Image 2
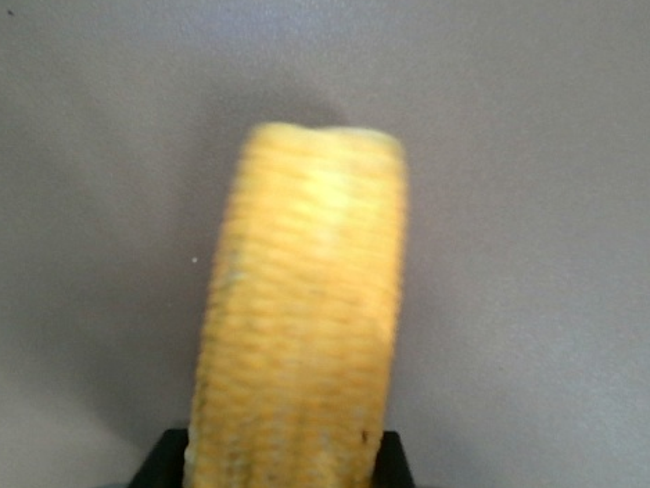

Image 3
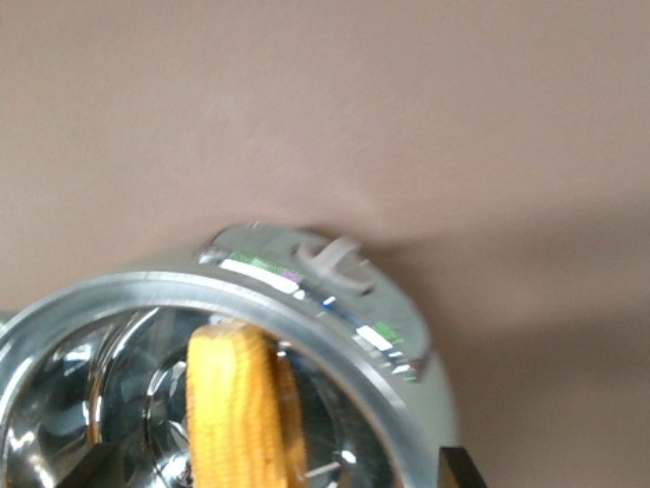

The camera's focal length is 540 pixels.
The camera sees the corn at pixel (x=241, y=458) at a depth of 0.269 m.
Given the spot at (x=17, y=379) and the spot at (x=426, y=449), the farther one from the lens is the spot at (x=17, y=379).
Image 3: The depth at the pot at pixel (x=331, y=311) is 0.227 m.
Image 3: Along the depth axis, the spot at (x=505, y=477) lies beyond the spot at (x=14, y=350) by 0.085 m.
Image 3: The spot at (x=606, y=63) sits 0.297 m from the camera.
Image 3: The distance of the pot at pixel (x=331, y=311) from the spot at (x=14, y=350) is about 0.152 m.
